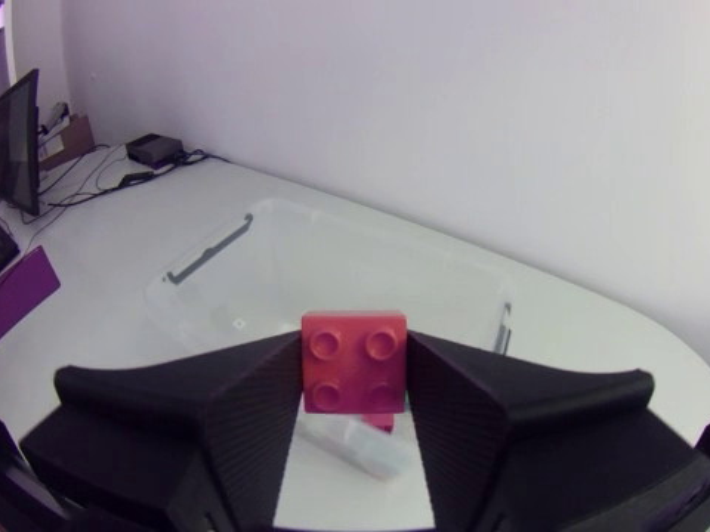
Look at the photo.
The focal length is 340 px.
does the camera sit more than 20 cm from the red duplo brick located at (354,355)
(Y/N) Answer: N.
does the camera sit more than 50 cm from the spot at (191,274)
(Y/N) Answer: N.
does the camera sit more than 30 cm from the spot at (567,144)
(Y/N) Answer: Y.
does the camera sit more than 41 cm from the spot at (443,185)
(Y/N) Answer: Y.
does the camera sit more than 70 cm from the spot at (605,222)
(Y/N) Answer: N.
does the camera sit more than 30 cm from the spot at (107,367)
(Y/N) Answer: Y.
